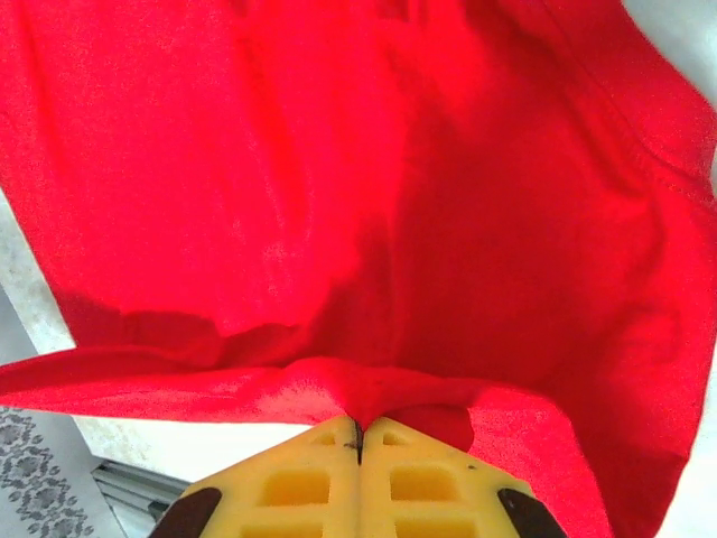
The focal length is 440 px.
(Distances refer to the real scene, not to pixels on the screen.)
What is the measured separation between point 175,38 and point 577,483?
31.2cm

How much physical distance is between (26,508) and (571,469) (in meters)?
0.82

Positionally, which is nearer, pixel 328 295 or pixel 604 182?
pixel 604 182

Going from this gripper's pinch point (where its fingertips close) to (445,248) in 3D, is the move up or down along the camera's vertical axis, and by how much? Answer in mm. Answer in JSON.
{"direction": "up", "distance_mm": 47}

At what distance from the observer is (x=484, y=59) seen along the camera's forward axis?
167mm

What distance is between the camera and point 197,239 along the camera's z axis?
11.95 inches

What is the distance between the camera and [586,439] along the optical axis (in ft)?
0.62

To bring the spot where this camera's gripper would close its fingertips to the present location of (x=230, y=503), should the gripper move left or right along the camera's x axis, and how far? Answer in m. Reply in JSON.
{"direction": "left", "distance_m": 0.018}

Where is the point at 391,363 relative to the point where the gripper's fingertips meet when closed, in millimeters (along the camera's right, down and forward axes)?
(17, 12, 140)

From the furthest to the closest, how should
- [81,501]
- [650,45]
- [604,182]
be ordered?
[81,501] → [604,182] → [650,45]

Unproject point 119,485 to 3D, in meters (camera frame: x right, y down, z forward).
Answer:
(-0.372, 0.329, 0.677)

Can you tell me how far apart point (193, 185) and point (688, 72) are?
26.2 cm

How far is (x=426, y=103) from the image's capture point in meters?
0.19

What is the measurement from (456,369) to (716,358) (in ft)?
0.33

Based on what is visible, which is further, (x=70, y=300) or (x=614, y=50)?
(x=70, y=300)

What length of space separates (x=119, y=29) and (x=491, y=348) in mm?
296

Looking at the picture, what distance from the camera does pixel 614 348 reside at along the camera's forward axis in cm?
17.8

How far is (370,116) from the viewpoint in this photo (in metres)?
0.20

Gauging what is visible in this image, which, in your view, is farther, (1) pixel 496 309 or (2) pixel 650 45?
(1) pixel 496 309

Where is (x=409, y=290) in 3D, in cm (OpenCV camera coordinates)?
(2.5, 0.8, 21.9)

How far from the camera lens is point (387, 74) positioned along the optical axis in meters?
0.19

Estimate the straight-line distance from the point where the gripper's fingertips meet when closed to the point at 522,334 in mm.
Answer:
128

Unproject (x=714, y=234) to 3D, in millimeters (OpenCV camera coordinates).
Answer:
(118, -13, 145)

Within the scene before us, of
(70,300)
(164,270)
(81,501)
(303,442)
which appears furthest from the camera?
(81,501)

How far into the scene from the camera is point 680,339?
161mm

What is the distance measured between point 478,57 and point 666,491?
0.19 meters

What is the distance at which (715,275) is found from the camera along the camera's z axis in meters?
0.15
